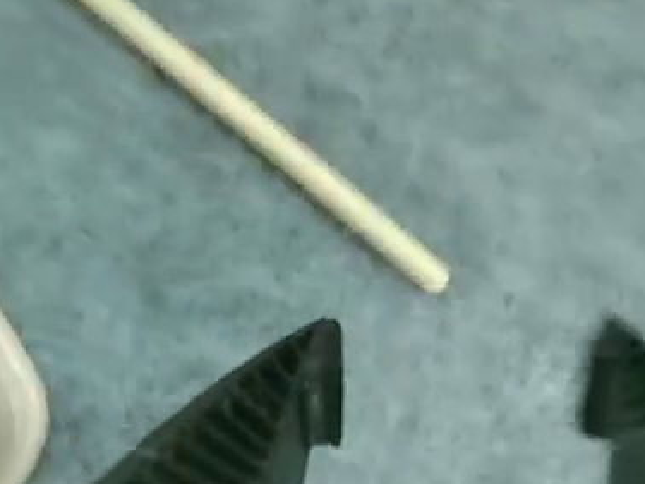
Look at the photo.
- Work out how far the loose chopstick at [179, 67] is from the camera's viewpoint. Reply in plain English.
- The distance between the lens and the loose chopstick at [179, 67] is 16.6 centimeters.
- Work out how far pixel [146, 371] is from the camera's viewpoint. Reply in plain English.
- The distance between the lens and pixel [146, 371] is 15.9 centimeters.
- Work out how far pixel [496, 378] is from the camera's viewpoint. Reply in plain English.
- The distance between the lens and pixel [496, 378] is 15.7 centimeters.
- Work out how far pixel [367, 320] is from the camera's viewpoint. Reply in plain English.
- The distance between the lens and pixel [367, 320] is 16.0 centimeters.
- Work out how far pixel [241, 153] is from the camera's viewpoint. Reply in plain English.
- The distance between the lens and pixel [241, 153] is 16.5 centimeters.
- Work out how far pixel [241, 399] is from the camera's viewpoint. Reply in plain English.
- The distance between the lens and pixel [241, 399] is 10.9 centimeters.
